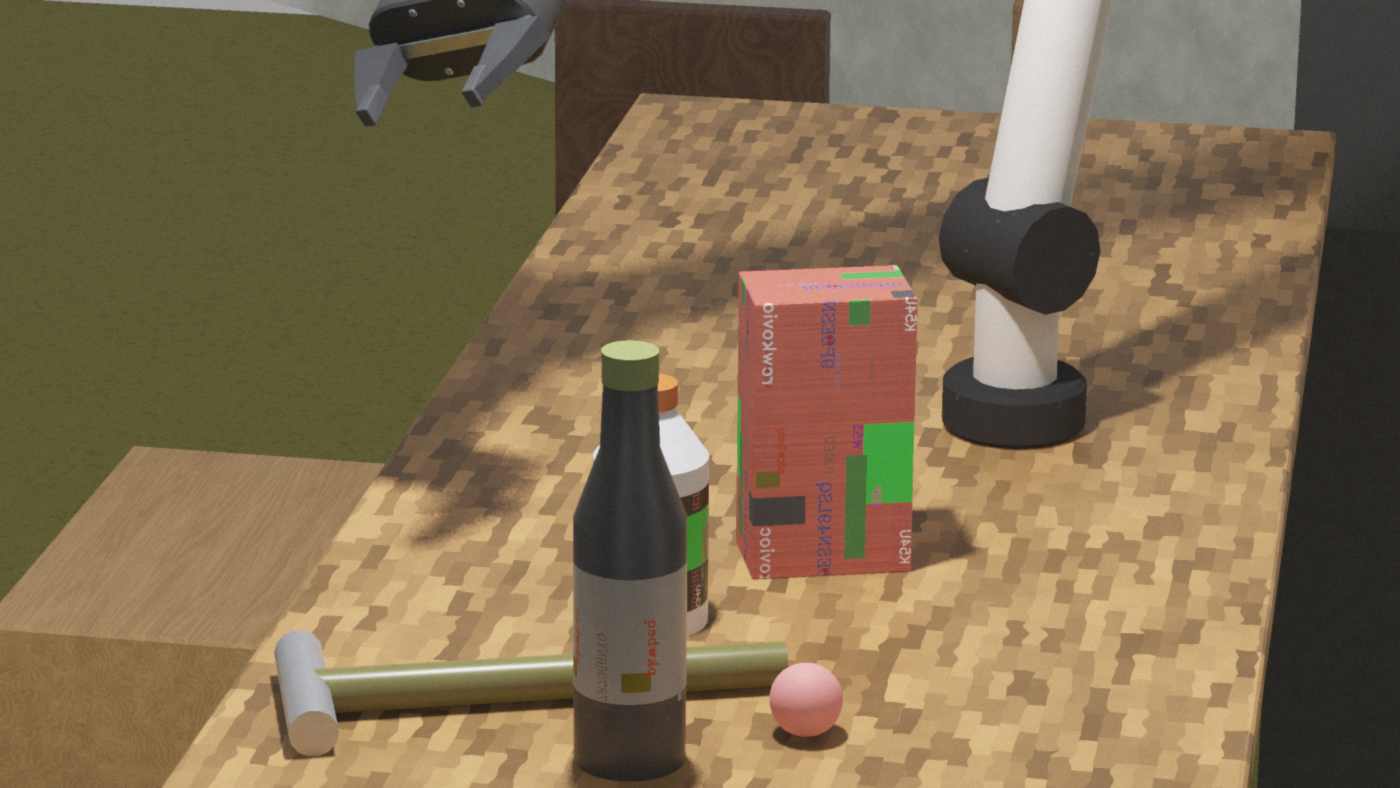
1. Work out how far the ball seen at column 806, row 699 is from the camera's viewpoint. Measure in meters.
Looks like 2.31 meters.
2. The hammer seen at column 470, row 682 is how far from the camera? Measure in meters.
Looks like 2.35 meters.
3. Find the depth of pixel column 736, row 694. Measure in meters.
The camera is 2.38 meters from pixel column 736, row 694.
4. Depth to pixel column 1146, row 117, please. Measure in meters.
5.93 meters or so.
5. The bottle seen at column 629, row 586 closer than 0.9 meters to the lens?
No
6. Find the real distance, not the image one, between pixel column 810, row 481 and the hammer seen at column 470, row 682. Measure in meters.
0.28 meters
